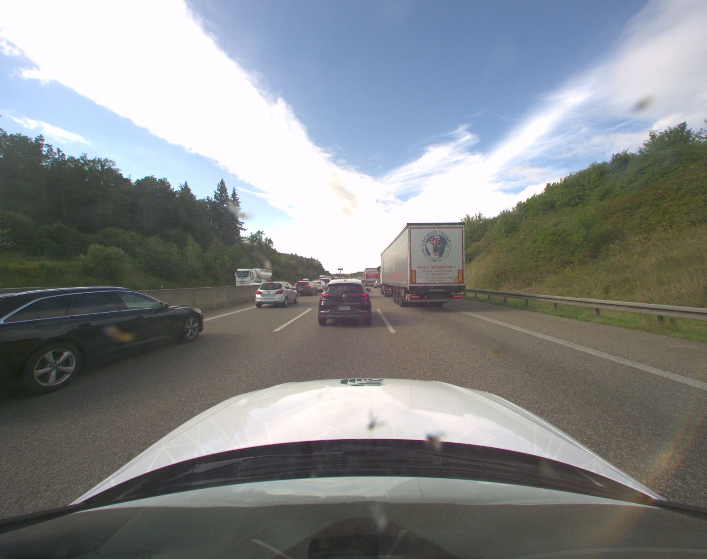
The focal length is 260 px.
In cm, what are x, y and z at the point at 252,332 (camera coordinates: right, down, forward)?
(-314, 159, 782)

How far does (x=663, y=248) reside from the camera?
12355 mm

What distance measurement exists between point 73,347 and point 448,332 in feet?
25.5

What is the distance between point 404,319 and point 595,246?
1699cm

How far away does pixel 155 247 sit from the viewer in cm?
4365

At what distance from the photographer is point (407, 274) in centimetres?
1191

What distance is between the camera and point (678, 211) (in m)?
15.3

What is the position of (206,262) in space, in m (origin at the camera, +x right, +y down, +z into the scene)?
(-31.99, -3.23, 55.56)

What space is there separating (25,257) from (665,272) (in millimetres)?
54524

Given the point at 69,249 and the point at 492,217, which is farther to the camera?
the point at 492,217

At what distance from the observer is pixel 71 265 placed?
31.2 meters

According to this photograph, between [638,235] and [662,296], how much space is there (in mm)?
7923

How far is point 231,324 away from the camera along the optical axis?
9298 mm

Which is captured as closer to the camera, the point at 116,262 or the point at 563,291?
the point at 563,291

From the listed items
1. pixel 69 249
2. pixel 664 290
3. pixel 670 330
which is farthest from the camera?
pixel 69 249

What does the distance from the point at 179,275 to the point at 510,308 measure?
48565 millimetres

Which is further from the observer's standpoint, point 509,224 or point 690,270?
point 509,224

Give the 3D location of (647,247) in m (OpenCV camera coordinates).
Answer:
(15.74, -1.62, 14.39)

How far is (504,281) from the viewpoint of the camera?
2201 centimetres

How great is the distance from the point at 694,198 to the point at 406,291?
59.3 feet

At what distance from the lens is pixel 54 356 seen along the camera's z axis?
3742 millimetres

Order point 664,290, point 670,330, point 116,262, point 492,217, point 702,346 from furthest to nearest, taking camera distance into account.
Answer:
point 492,217, point 116,262, point 664,290, point 670,330, point 702,346

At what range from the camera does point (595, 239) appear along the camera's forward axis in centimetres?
1747
